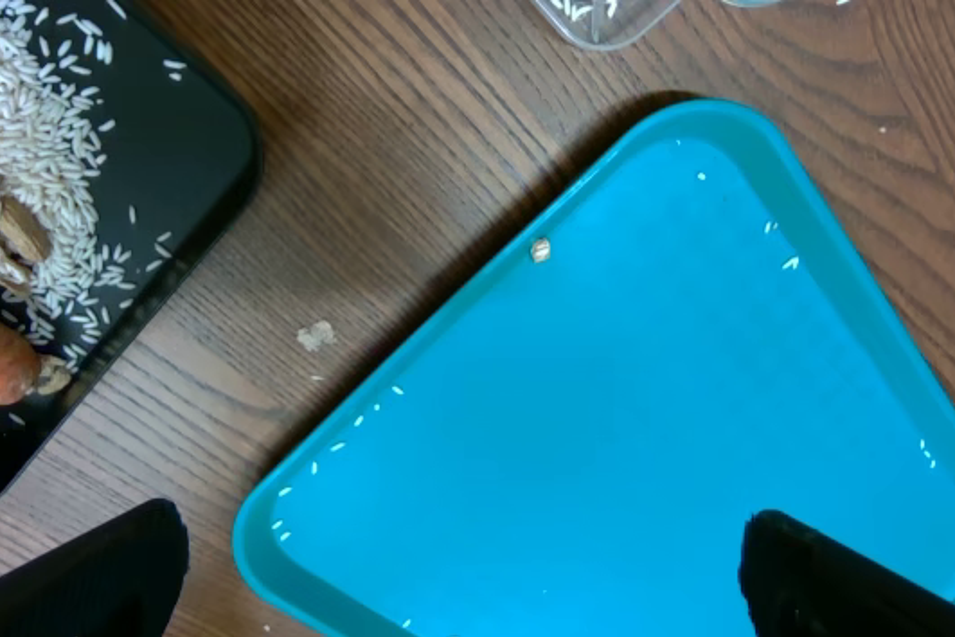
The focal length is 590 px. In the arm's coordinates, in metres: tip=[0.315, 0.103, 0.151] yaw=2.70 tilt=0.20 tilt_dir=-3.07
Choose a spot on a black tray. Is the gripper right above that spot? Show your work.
Black tray: at (182, 143)
Spot straight below the gripper: (398, 273)
Offset right in the picture ~ -0.075 m
Offset up in the picture ~ 0.052 m
Picture right, in the arm's axes = (cos(yaw), sin(yaw)) = (cos(2.70), sin(2.70)) = (-0.904, 0.427)
Picture up, in the arm's axes = (-sin(yaw), cos(yaw)) = (-0.427, -0.904)
Move = offset right * picture right + offset up * picture up = -0.075 * (-0.904, 0.427) + 0.052 * (-0.427, -0.904) = (0.046, -0.079) m
Target = tip + move = (0.315, 0.103) + (0.046, -0.079) = (0.361, 0.024) m
Length of the move = sqrt(0.046**2 + (-0.079)**2) = 0.091 m
Lined up (within 0.02 m)? 0.091 >= 0.02, so no
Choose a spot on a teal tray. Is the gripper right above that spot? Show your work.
Teal tray: at (669, 380)
Spot straight below the gripper: (398, 273)
Offset right in the picture ~ 0.128 m
Offset up in the picture ~ -0.057 m
Picture right, in the arm's axes = (cos(yaw), sin(yaw)) = (cos(2.70), sin(2.70)) = (-0.904, 0.427)
Picture up, in the arm's axes = (-sin(yaw), cos(yaw)) = (-0.427, -0.904)
Move = offset right * picture right + offset up * picture up = 0.128 * (-0.904, 0.427) + (-0.057) * (-0.427, -0.904) = (-0.091, 0.106) m
Target = tip + move = (0.315, 0.103) + (-0.091, 0.106) = (0.224, 0.209) m
Length of the move = sqrt((-0.091)**2 + 0.106**2) = 0.140 m
Lined up (within 0.02 m)? 0.140 >= 0.02, so no
